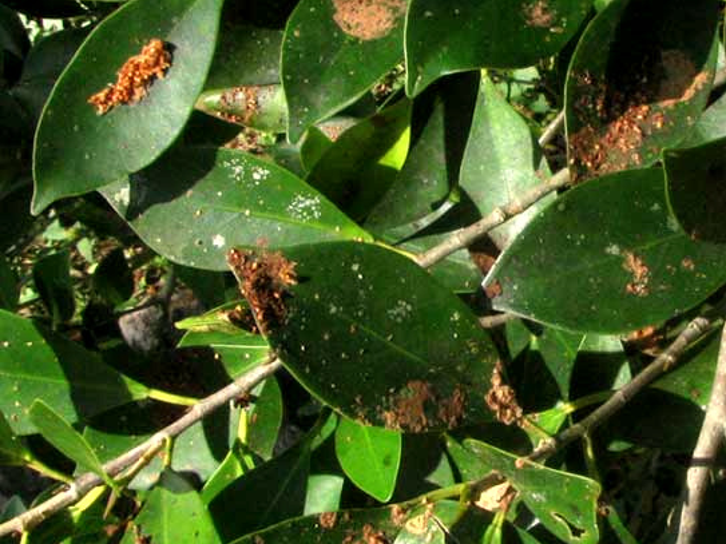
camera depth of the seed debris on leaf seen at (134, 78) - 13.8 in
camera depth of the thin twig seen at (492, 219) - 14.6 in
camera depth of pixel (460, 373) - 13.7 in
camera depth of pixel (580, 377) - 16.0 in
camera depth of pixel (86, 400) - 16.2 in
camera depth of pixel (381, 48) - 14.0 in
